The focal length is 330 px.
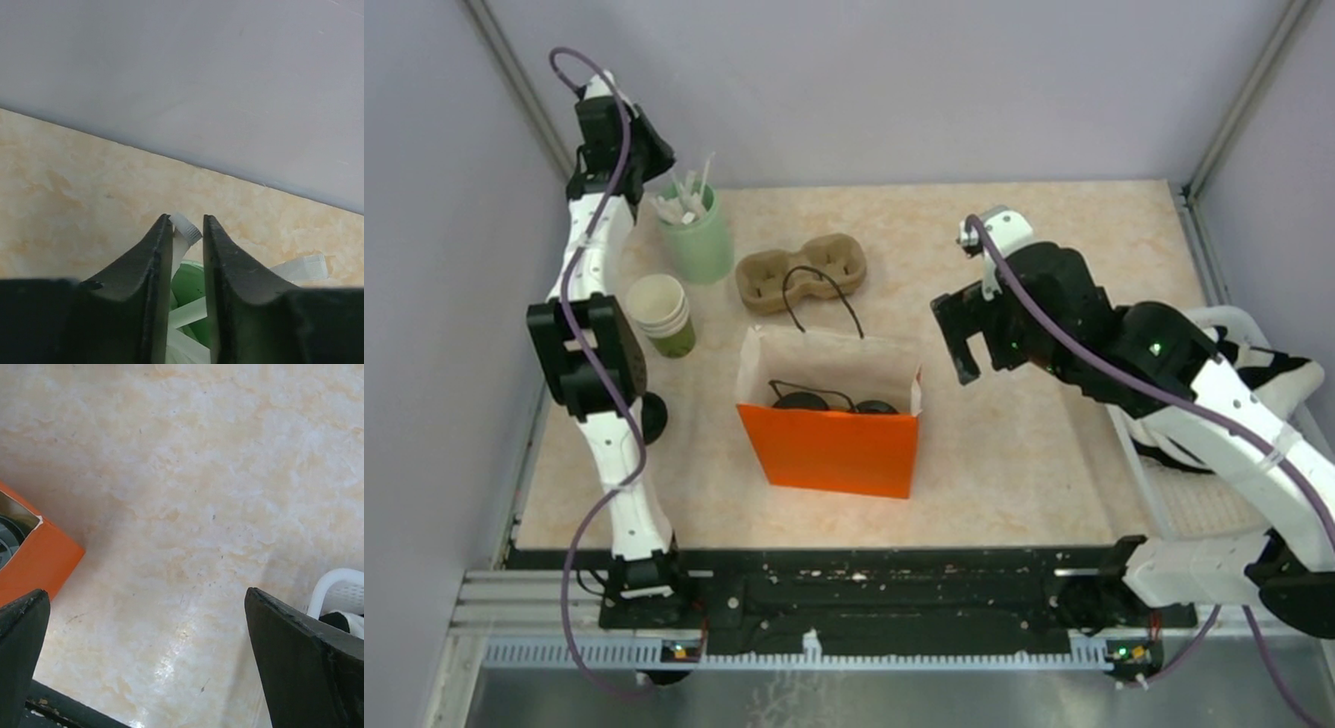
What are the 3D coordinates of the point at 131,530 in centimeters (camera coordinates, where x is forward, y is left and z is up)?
(44.4, 6.9, 2.1)

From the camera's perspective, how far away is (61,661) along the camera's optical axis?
1.363 ft

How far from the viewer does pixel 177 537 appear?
454 millimetres

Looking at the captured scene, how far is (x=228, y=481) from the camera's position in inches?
18.62

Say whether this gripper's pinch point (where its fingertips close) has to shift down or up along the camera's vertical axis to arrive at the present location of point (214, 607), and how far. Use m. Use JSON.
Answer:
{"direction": "down", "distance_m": 0.064}

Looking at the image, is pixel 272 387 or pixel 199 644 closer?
pixel 199 644

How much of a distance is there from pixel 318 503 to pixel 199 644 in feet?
0.880

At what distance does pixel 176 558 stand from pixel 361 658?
37.9cm

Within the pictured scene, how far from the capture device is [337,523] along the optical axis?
49.9 centimetres

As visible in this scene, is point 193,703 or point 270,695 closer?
point 270,695

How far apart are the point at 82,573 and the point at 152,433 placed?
21.6 cm

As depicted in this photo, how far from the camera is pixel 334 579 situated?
37.5cm

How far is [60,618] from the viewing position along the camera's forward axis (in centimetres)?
41.9

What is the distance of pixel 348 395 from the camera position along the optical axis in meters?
0.517

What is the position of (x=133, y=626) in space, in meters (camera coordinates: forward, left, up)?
(0.435, 0.066, -0.108)

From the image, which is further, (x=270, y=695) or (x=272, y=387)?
(x=272, y=387)

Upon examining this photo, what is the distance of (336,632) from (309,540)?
416mm

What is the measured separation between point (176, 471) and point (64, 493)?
156mm

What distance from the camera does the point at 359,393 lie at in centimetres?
52.1

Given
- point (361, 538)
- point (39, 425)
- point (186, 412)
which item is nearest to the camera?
point (39, 425)

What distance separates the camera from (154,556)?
1.466 ft

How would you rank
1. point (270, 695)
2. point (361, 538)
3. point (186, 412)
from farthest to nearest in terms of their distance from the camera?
point (361, 538) → point (186, 412) → point (270, 695)

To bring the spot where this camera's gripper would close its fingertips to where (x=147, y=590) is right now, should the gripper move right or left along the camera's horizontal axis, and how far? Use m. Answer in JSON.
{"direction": "left", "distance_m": 0.031}

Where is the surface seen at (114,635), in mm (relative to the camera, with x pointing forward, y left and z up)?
(430, 90, -119)

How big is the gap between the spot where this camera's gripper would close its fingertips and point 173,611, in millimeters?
306

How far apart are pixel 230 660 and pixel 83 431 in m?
0.374

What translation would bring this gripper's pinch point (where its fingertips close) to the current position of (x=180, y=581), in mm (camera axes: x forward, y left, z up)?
(303, -13, -27)
